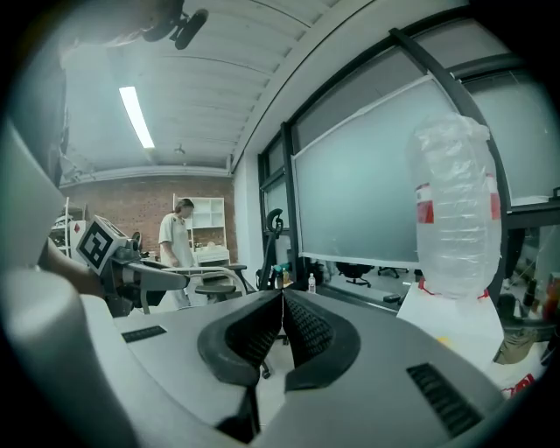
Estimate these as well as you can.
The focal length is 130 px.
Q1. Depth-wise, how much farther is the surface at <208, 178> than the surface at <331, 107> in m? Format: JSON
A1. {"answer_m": 1.86}

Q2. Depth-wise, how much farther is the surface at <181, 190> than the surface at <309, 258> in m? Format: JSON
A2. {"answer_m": 0.99}

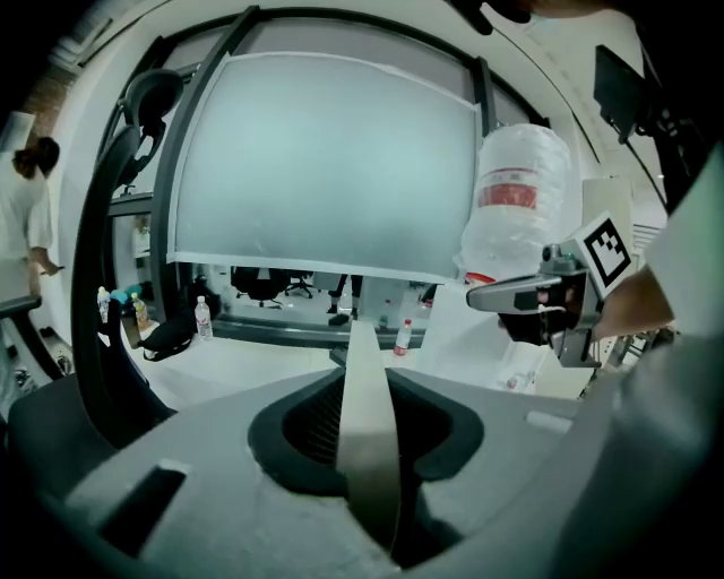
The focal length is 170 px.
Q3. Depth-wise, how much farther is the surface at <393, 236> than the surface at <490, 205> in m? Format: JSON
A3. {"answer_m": 0.48}

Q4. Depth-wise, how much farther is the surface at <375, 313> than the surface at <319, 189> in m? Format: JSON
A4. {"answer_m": 0.40}

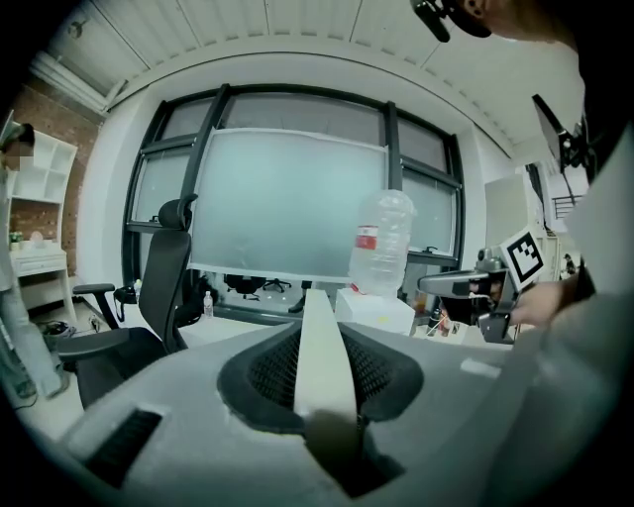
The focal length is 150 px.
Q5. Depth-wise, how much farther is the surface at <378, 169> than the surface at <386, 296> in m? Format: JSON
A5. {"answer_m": 0.54}

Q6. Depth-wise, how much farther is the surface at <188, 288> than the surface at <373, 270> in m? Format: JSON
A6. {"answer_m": 0.45}

